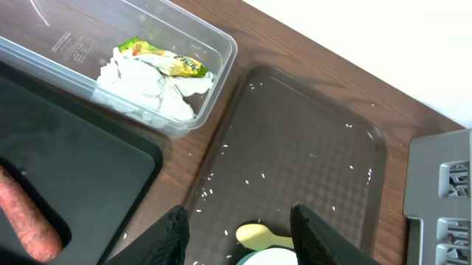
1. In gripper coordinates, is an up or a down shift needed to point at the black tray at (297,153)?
Down.
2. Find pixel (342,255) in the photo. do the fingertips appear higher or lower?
Higher.
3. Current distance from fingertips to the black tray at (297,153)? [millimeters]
311 mm.
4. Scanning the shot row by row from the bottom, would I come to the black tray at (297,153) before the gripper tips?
No.
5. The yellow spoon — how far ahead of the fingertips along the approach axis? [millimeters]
162 mm.
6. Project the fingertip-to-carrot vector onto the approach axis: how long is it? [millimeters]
98 mm.
